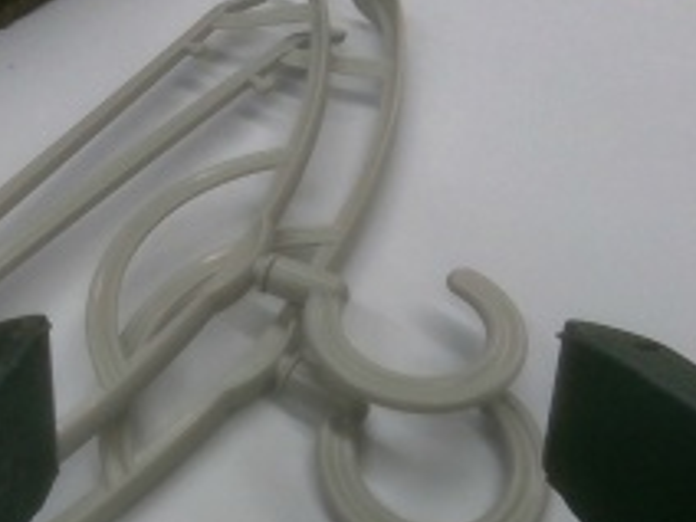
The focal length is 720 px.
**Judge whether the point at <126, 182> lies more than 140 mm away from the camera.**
yes

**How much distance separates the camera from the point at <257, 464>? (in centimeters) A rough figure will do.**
Roughly 21 cm.

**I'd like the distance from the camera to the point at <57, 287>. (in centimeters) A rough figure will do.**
25 cm, roughly.

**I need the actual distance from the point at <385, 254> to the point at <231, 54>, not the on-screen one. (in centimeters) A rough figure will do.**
Roughly 15 cm in a straight line.

